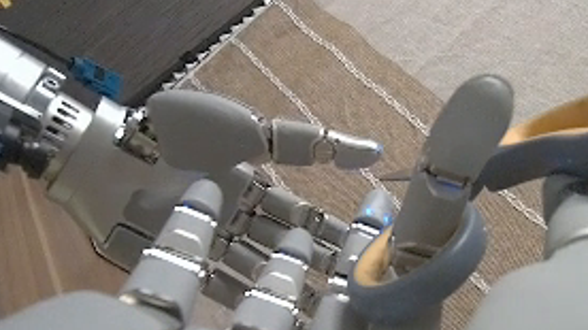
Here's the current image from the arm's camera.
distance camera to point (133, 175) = 12 inches
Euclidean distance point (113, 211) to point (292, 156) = 4 inches
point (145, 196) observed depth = 12 inches
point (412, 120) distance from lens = 29 inches
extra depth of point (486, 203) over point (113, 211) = 12 inches
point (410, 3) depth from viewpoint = 34 inches
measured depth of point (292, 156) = 12 inches
